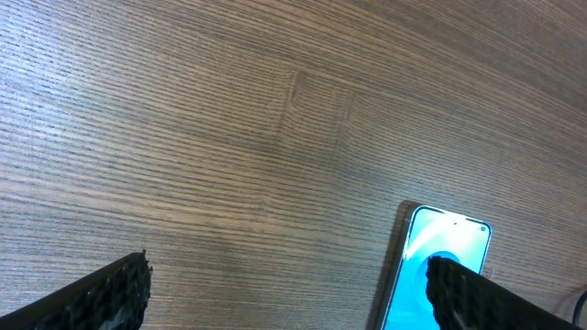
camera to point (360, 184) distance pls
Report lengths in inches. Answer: Its depth is about 7.3 inches.
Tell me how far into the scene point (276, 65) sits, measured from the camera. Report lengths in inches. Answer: 6.5 inches, roughly.
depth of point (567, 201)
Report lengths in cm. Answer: Maybe 24.9 centimeters.
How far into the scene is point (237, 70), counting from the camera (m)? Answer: I'd say 0.159 meters.
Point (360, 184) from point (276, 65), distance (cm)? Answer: My estimate is 8.8 centimeters.
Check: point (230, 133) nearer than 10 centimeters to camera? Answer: nope
